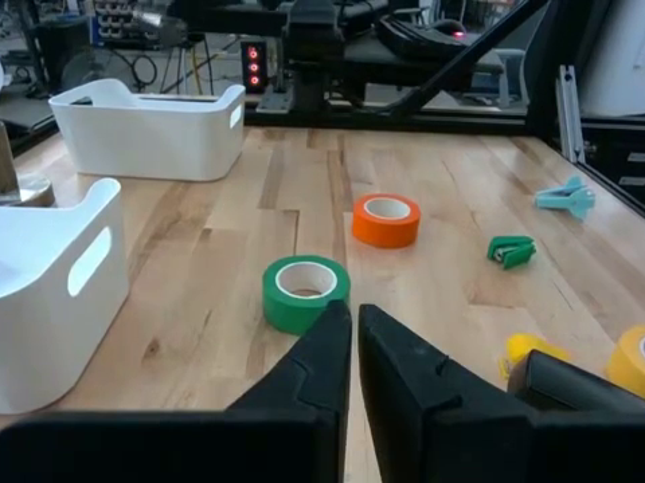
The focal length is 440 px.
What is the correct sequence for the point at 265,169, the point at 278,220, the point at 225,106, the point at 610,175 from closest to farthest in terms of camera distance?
the point at 278,220 → the point at 225,106 → the point at 265,169 → the point at 610,175

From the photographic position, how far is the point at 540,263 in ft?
1.247

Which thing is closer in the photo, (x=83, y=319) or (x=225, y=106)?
(x=83, y=319)

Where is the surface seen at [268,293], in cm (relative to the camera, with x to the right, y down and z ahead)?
(-3.6, 3.4, 28.8)

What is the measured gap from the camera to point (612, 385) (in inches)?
7.86

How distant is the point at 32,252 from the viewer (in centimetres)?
30.9

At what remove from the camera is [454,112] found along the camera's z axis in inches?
28.71

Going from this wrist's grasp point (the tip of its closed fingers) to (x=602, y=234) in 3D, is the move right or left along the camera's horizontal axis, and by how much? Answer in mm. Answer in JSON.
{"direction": "right", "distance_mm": 269}

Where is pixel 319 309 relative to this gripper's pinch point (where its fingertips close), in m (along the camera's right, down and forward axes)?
(-0.010, 0.024, 0.172)

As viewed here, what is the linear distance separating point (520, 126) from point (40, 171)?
68.4 centimetres

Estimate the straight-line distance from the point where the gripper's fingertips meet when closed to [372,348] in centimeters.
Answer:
2.3

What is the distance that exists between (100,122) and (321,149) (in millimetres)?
276

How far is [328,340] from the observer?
0.083 metres

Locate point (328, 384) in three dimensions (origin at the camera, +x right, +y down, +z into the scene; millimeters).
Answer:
(1, 22, 66)

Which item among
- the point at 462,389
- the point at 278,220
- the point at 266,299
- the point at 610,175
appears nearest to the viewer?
the point at 462,389

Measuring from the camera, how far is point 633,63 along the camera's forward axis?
3088 mm

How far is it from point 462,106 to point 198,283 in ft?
1.987

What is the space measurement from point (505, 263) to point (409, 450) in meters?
0.332

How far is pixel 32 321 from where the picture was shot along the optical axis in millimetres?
200

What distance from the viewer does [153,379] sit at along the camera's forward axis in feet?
0.821

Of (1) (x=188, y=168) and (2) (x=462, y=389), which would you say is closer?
(2) (x=462, y=389)

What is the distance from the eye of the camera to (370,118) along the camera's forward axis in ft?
2.271

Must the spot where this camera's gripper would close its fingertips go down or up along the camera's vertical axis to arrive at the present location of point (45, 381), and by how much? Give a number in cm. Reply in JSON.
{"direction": "down", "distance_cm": 5.3}

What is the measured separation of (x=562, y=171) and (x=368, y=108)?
304mm

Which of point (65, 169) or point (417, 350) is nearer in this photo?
point (417, 350)

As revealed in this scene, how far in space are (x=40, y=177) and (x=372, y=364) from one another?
473 mm

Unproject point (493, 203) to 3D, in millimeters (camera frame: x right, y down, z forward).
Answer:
(188, -42, 482)
